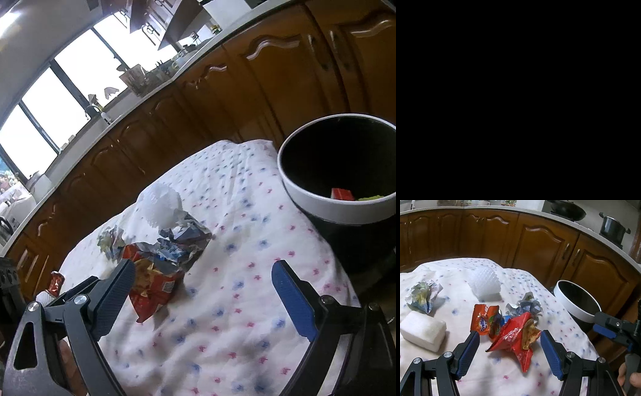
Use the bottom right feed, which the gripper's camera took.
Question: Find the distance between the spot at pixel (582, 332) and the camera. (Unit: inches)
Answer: Around 10.4 in.

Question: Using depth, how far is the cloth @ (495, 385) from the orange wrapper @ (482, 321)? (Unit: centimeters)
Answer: Approximately 10.2 cm.

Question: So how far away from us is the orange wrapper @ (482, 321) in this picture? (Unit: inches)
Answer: Close to 6.7 in.

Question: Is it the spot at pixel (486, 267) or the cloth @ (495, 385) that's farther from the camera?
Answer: That would be the spot at pixel (486, 267).

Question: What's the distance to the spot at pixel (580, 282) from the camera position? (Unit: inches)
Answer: It's about 25.2 in away.

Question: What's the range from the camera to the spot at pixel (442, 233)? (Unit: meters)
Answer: About 0.994 m from the camera.

